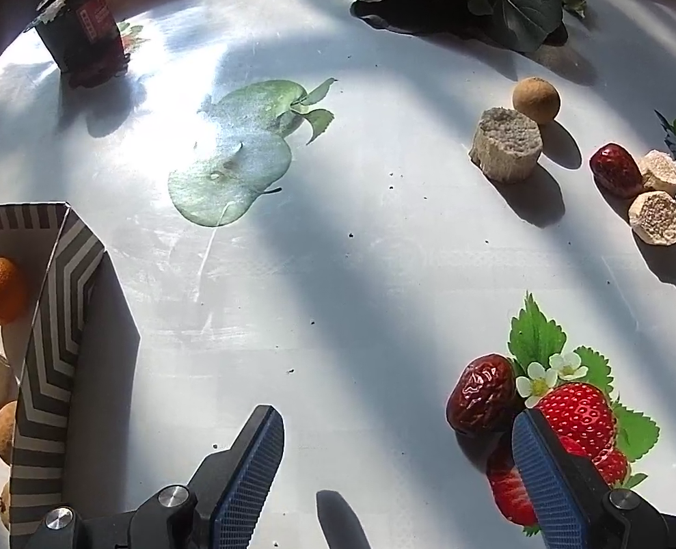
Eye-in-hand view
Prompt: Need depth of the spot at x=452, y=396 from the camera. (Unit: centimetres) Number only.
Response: 12.8

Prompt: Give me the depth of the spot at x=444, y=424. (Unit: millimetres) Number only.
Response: 134

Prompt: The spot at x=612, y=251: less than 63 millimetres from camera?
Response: No.

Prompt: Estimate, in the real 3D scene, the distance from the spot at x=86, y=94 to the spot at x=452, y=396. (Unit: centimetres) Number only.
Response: 29.0

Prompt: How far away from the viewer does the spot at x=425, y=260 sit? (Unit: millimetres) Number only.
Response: 160

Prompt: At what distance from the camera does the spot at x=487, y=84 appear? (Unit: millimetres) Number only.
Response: 199

